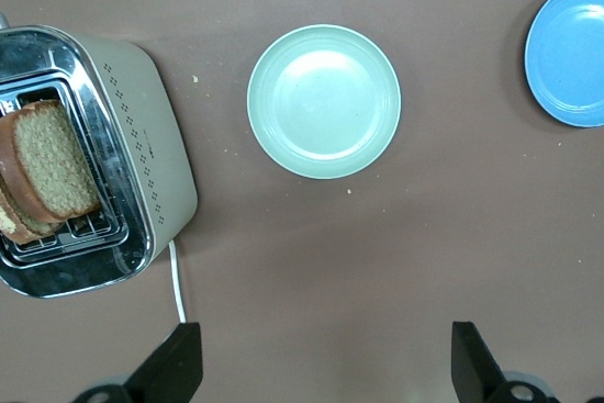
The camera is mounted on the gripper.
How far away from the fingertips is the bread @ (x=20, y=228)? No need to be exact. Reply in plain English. Straight-line range from the fingertips to the bread @ (x=20, y=228): 34 centimetres.
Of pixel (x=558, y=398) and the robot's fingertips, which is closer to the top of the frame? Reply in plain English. The robot's fingertips are closer to the top edge than pixel (x=558, y=398).
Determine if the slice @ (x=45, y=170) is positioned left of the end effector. yep
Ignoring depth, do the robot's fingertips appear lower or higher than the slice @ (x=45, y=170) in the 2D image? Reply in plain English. In the 2D image, the robot's fingertips appear lower than the slice @ (x=45, y=170).
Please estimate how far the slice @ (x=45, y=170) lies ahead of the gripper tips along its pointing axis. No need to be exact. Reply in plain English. Looking down the gripper's axis, the fingertips are behind the slice @ (x=45, y=170) by 20 centimetres.
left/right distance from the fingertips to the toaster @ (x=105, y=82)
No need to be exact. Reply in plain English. The lateral move that lines the hand up with the toaster @ (x=105, y=82) is 22 centimetres left.
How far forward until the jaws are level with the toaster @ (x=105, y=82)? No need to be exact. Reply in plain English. Counting only the direction the gripper points, the toaster @ (x=105, y=82) is ahead of the jaw tips by 24 centimetres.
